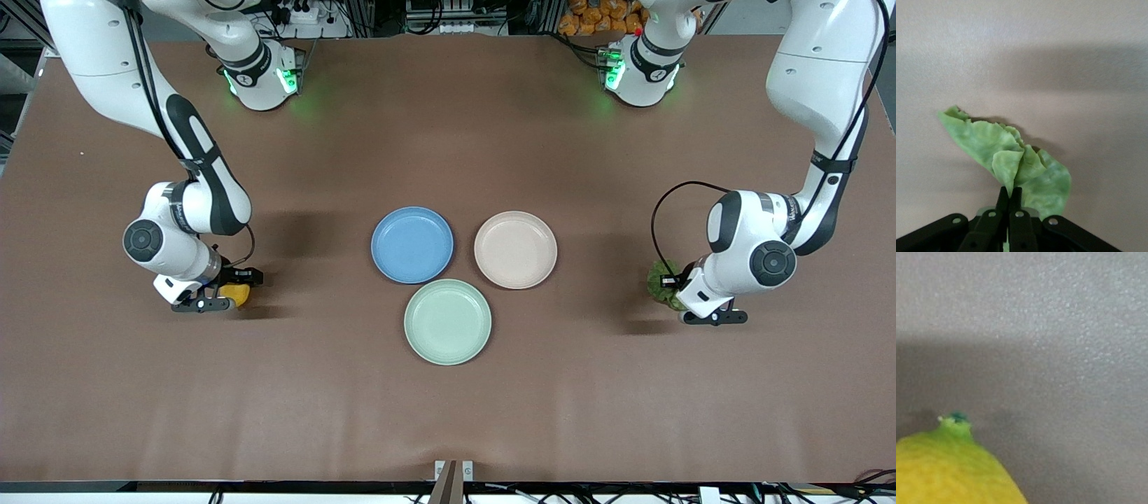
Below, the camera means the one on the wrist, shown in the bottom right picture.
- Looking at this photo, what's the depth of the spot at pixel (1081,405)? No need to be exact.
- Roughly 14cm.
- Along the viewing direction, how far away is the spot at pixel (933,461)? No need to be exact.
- Roughly 10cm.
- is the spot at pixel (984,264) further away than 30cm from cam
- No.
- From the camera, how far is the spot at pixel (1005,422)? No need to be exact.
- Roughly 14cm.
